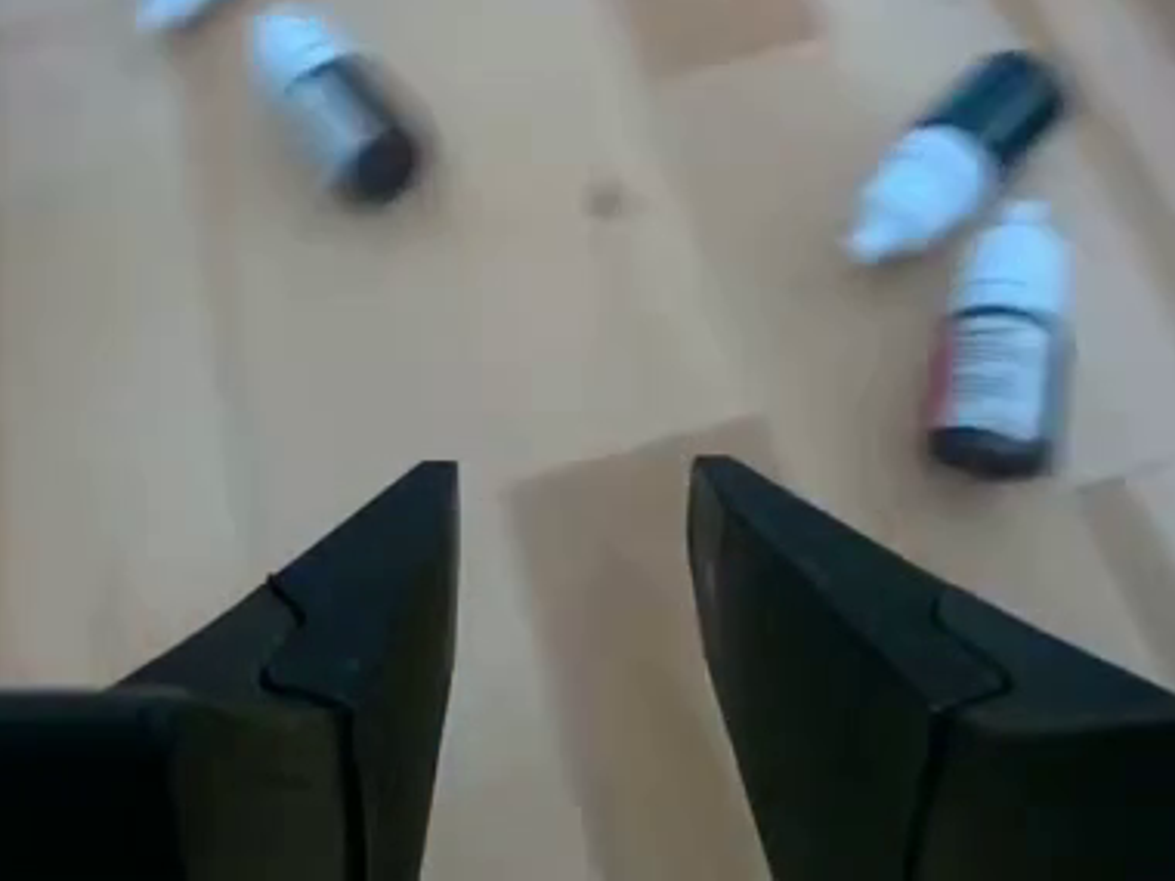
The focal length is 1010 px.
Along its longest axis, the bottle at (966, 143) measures 50 mm.
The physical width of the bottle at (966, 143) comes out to 18 mm.
